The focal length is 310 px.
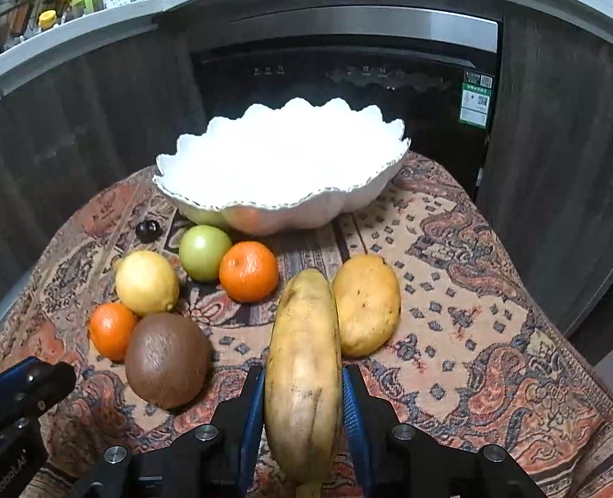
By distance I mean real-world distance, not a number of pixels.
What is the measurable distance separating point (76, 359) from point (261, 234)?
0.207m

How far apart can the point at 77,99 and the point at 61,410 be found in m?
0.534

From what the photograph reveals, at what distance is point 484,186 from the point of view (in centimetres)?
45.2

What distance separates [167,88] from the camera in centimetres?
58.7

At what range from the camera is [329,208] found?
0.246 m

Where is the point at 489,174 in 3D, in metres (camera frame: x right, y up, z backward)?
(0.297, 0.132, -0.435)

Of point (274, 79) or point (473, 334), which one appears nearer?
point (473, 334)

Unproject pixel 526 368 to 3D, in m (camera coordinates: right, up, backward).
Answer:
(0.160, -0.079, -0.169)

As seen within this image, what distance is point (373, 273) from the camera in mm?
207

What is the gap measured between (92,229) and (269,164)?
270mm

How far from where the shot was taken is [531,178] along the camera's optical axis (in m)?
0.392

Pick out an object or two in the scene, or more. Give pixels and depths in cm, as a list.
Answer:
- banana (304,373): 10.2 cm
- white bowl (298,209): 23.7 cm

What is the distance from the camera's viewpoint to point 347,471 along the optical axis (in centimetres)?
13.5

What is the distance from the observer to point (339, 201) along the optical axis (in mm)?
244

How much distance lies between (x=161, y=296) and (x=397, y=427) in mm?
203

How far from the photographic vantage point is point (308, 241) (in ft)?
0.961

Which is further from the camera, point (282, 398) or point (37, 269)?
point (37, 269)

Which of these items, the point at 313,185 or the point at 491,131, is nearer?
the point at 313,185
